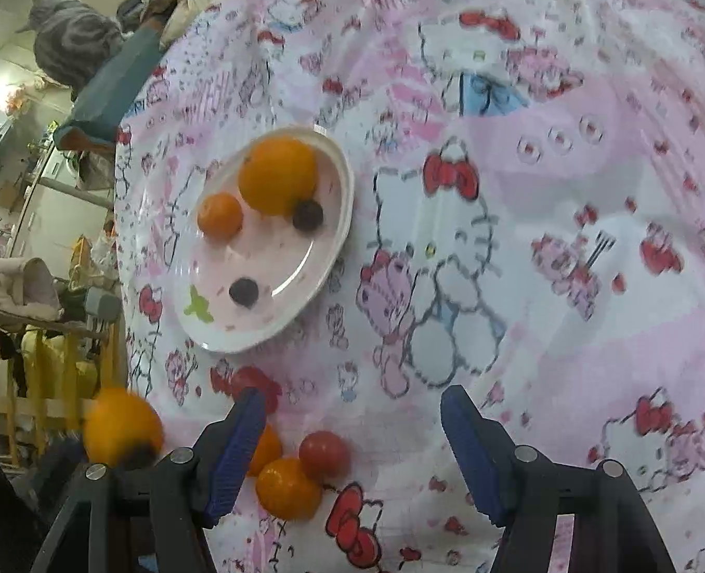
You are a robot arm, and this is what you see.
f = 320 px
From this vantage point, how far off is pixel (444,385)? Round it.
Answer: 6 inches, roughly.
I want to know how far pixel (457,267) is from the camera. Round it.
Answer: Depth: 6 inches.
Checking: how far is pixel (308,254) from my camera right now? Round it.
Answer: Depth: 9 inches.
